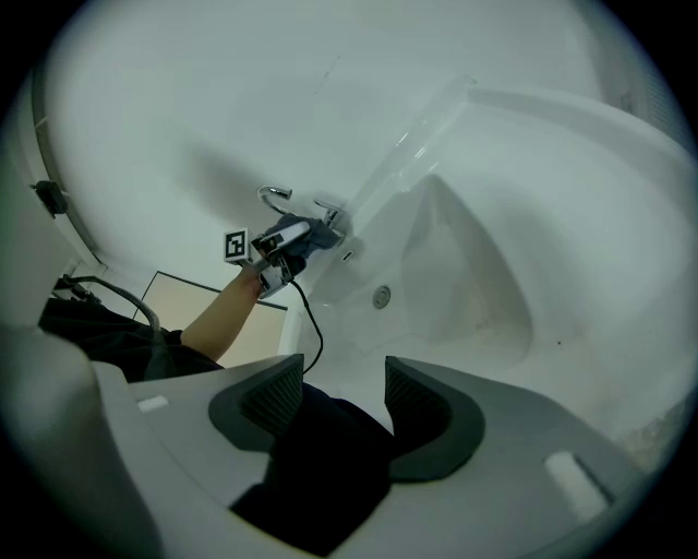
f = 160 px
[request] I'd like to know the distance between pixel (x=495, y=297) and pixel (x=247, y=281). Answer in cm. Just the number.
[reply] 45.7
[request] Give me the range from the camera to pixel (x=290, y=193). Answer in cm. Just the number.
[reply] 29.4
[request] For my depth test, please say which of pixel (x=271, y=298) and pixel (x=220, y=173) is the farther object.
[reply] pixel (x=271, y=298)
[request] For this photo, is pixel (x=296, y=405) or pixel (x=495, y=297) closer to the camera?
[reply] pixel (x=296, y=405)
